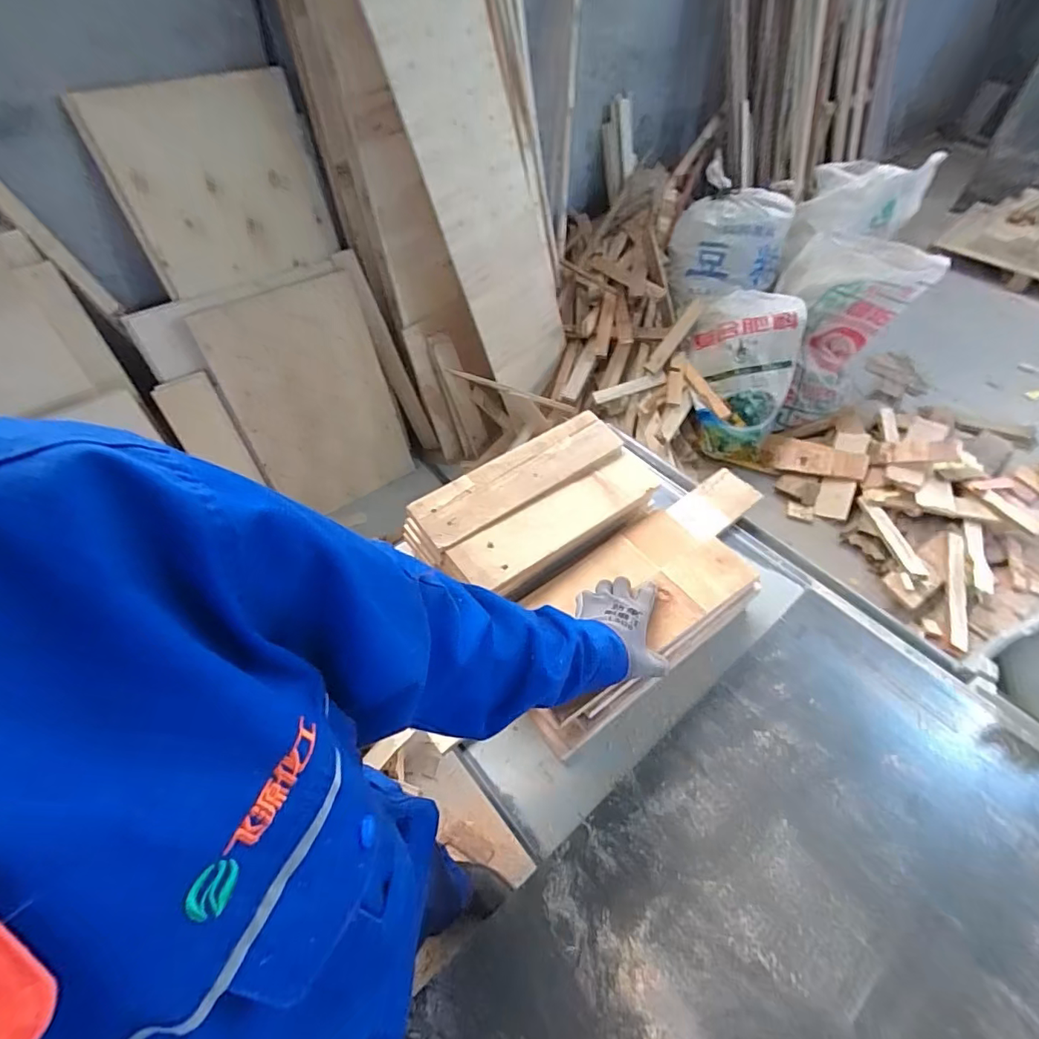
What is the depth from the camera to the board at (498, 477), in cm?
79.4
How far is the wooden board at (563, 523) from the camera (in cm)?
77.3
